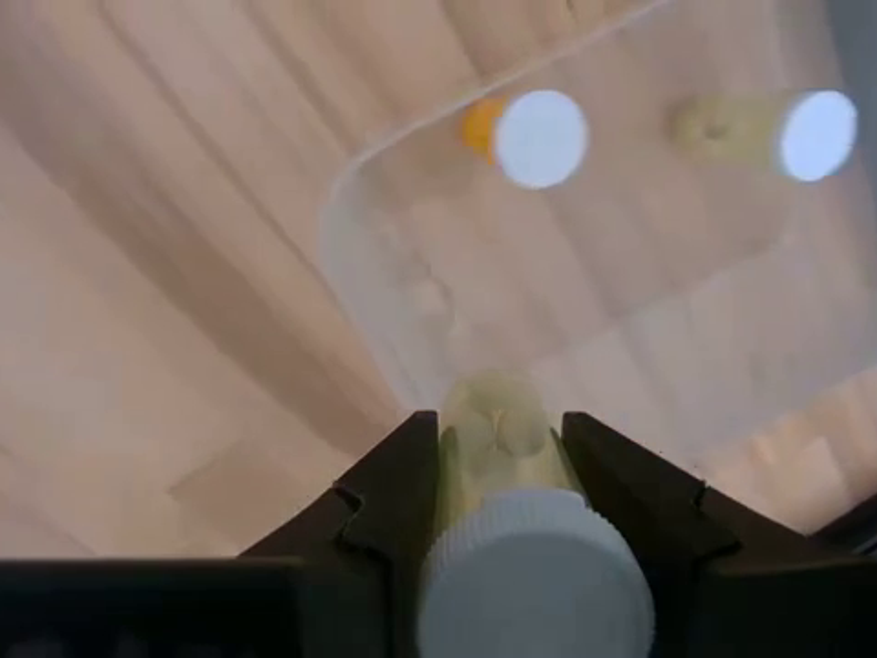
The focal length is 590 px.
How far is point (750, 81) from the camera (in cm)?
23.9
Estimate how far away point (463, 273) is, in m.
0.248
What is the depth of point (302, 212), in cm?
22.6
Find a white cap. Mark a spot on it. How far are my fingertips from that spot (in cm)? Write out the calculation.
Where the fingertips would meet: pixel (511, 430), depth ~ 10.9 cm
White cap: pixel (534, 582), depth ~ 6.1 cm
Forward = object depth - fingertip depth = 6.1 - 10.9 = -4.8 cm
Right of the fingertips ~ -0.2 cm
Down from the fingertips ~ 0.8 cm
Straight-line distance = sqrt(forward**2 + right**2 + down**2) = sqrt((-4.8)**2 + (-0.2)**2 + 0.8**2) = 4.9 cm
